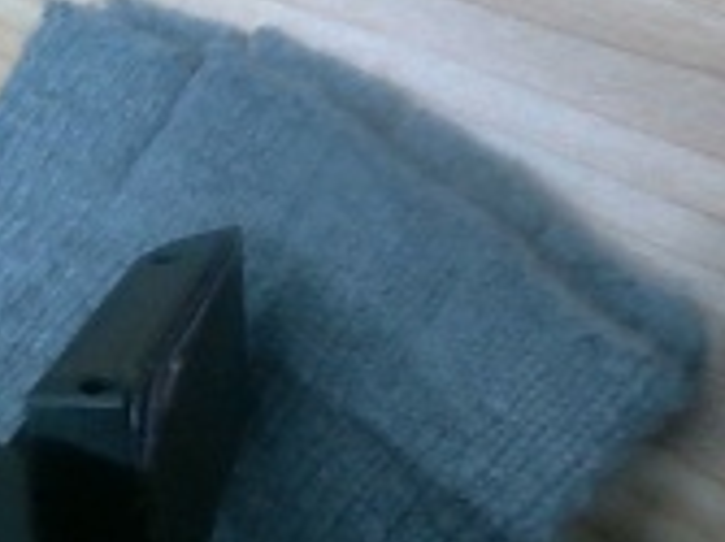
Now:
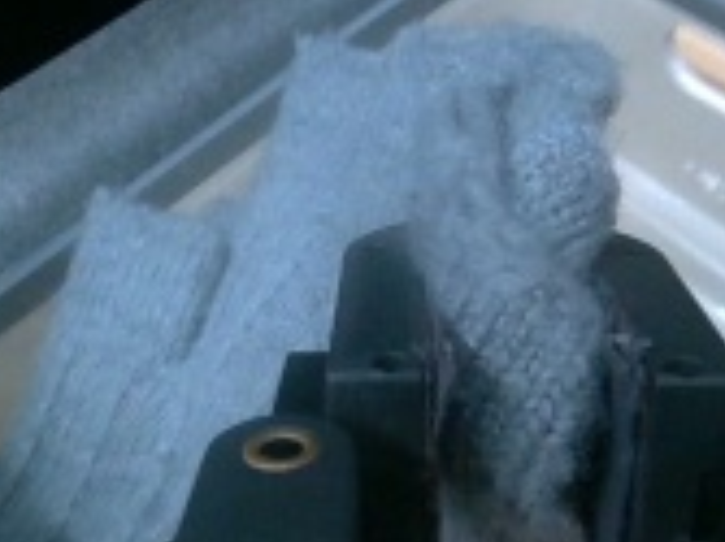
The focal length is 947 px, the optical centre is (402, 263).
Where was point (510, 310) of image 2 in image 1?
moved
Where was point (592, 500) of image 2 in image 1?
on the gripper
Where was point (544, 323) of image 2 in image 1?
moved
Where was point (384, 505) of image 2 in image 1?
on the gripper
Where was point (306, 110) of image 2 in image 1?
moved
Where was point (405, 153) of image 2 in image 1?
moved
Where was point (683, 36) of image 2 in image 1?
out of view
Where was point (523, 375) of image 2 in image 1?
moved
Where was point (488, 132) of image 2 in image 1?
moved
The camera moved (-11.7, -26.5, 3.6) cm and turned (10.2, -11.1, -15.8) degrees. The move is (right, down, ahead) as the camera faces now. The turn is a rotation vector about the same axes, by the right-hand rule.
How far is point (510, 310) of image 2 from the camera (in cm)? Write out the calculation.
In image 1: it moved, so can't triangulate
Estimated depth ≈ 8.5 cm
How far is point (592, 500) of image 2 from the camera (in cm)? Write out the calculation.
In image 1: it moves with the camera, so can't triangulate
Estimated depth ≈ 8.0 cm
